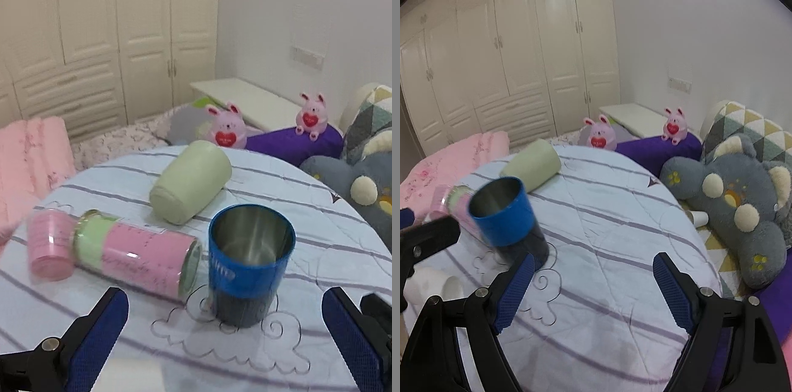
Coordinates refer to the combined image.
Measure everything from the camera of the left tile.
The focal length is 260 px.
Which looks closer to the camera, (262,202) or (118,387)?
(118,387)

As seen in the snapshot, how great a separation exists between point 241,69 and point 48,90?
4.557ft

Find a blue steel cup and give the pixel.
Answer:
(247, 265)

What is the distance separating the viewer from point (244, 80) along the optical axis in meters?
1.734

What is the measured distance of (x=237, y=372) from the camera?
7.62 inches

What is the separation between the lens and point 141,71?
1763mm

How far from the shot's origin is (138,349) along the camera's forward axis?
0.215 m

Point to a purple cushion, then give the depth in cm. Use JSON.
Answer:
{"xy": [296, 142], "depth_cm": 79.8}

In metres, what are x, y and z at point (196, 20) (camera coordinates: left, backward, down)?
(0.035, -1.676, -1.364)

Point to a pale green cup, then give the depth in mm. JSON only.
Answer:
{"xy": [189, 181], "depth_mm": 321}

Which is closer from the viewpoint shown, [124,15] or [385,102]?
[385,102]

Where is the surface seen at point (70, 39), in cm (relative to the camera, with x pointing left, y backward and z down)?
(87.3, -137.3, -106.6)

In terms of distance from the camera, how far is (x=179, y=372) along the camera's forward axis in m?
0.196

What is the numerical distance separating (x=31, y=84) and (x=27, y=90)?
0.052m

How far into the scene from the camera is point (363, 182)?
67.7 cm

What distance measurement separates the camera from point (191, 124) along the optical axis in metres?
1.225

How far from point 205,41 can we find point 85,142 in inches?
48.30

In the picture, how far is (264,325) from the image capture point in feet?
0.751

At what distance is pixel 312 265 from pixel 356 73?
111.0 centimetres

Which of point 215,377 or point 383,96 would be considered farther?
point 383,96
